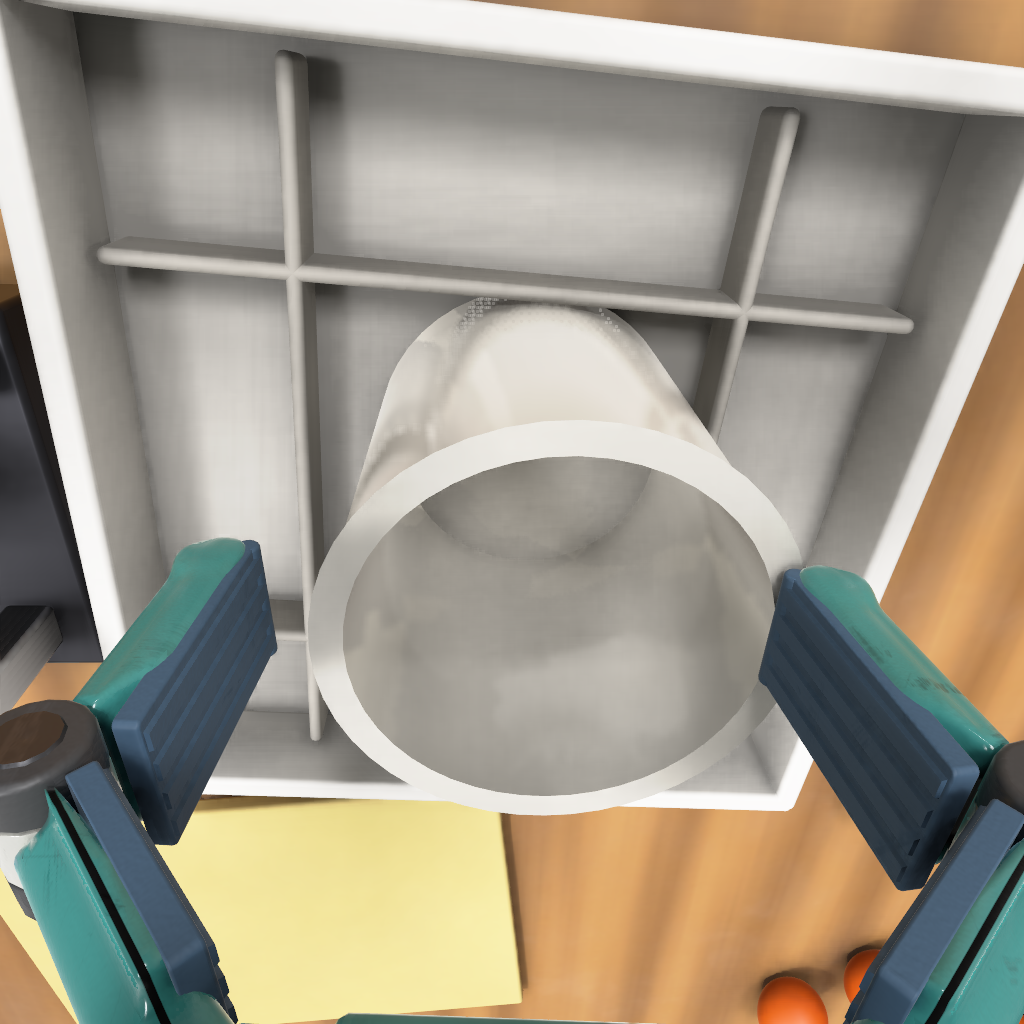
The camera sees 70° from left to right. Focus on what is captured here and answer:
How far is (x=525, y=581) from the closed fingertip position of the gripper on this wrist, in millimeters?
79

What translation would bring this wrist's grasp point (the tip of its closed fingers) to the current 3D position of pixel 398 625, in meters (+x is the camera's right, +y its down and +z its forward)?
(-0.029, 0.009, 0.032)

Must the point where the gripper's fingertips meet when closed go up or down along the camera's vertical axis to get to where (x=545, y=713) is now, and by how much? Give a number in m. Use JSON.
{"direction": "down", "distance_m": 0.031}

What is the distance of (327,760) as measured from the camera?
247 mm

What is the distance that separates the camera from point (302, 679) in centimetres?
25.8

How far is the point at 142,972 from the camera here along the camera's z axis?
0.07 meters

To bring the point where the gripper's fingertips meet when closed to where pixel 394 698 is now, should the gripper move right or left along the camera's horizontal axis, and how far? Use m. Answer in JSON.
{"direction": "left", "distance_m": 0.028}

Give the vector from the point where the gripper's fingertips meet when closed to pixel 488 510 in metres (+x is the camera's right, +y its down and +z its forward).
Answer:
(-0.010, -0.017, 0.078)

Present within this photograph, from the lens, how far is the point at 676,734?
15.4 cm

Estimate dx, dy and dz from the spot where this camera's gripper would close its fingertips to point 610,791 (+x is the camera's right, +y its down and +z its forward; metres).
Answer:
(0.017, 0.042, 0.018)

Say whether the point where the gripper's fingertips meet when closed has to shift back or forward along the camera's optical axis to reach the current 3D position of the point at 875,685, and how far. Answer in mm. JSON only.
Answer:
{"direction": "back", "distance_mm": 33}

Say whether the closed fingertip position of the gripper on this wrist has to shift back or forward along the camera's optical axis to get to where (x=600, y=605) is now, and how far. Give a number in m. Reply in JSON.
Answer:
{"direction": "forward", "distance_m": 0.062}

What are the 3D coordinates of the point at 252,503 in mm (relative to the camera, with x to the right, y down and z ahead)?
(-79, -3, 223)

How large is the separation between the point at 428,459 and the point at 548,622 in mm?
96

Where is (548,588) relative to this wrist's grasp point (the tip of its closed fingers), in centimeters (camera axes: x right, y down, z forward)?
(0.7, 0.5, 7.5)

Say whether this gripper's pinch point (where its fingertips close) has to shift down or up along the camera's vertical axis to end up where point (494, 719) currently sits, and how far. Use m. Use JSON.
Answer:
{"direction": "down", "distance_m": 0.031}

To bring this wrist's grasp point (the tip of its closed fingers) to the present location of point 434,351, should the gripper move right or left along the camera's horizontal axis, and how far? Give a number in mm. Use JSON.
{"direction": "left", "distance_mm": 22}

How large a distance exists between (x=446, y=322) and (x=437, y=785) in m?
0.11

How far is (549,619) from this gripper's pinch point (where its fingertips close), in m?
0.07

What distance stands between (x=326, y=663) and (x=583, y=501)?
0.335 feet
